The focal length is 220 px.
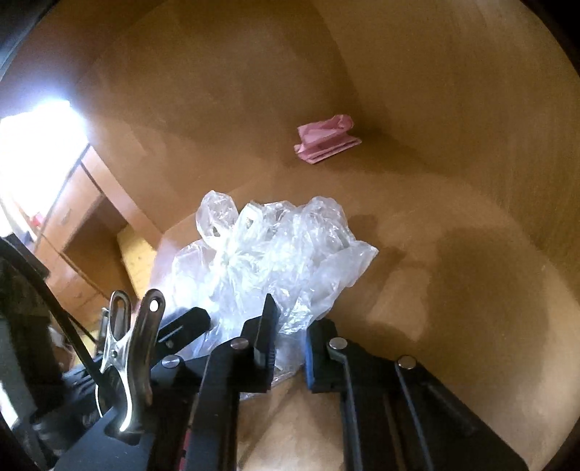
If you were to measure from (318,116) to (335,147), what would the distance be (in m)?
0.06

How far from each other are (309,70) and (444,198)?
218mm

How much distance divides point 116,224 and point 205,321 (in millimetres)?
1459

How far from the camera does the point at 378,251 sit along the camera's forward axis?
13.8cm

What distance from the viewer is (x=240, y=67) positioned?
206 mm

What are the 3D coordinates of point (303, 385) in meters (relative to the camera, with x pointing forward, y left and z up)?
(0.099, -0.009, -0.077)

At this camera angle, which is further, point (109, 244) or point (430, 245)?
point (109, 244)

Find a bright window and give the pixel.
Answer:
[36, 137]

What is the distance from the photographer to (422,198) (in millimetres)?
149

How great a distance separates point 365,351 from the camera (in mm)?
74

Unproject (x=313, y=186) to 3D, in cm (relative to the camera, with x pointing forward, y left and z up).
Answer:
(23.0, -2.9, 5.8)

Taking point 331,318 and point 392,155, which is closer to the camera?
point 331,318

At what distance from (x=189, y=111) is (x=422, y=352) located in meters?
0.33

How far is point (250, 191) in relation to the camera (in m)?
0.29

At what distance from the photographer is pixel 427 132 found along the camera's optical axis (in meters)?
0.15

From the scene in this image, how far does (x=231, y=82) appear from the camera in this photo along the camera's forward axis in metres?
0.22

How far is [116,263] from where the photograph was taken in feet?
3.66

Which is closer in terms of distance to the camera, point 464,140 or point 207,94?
point 464,140
